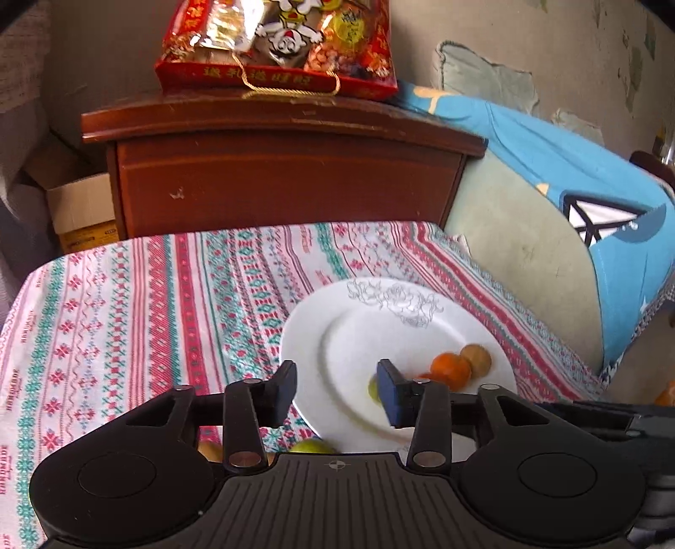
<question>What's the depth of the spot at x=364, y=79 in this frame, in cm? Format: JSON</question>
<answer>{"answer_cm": 44.6}</answer>
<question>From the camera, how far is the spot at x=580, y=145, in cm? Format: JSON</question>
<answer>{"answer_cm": 26.2}</answer>
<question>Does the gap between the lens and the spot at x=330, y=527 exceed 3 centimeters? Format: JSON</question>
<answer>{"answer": true}</answer>
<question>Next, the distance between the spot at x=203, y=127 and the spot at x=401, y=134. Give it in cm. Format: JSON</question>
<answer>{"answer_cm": 21.7}</answer>
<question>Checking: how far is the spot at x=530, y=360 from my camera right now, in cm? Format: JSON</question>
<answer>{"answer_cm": 28.4}</answer>
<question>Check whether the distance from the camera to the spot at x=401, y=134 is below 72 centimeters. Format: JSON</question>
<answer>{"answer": true}</answer>
